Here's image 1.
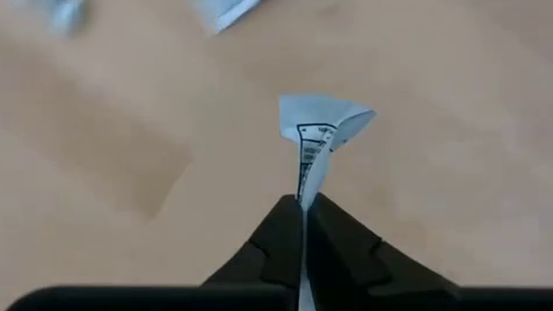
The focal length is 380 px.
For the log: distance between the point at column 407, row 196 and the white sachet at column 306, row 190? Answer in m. Approx. 0.124 metres.
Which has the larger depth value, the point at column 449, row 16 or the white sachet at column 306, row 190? The point at column 449, row 16.
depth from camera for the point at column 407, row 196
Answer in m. Approx. 0.209 metres.
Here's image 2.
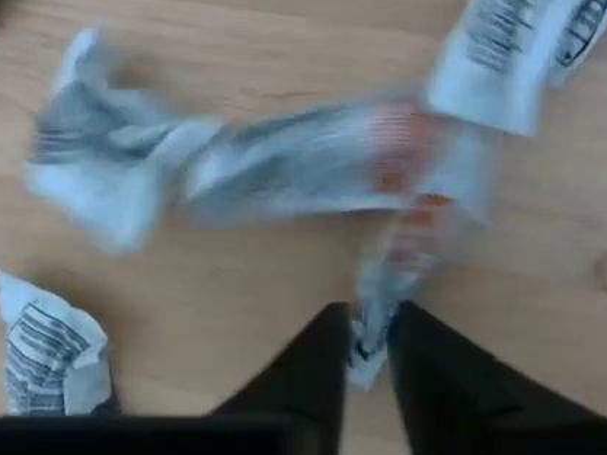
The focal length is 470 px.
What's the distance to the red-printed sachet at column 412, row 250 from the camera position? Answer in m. Approx. 0.101 metres.
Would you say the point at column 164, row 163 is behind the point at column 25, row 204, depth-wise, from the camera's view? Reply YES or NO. NO.
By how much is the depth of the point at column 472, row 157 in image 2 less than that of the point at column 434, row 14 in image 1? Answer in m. 0.092 metres.
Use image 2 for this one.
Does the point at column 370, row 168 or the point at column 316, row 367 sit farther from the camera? The point at column 370, row 168.
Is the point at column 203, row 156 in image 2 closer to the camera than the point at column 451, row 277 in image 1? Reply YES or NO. YES.
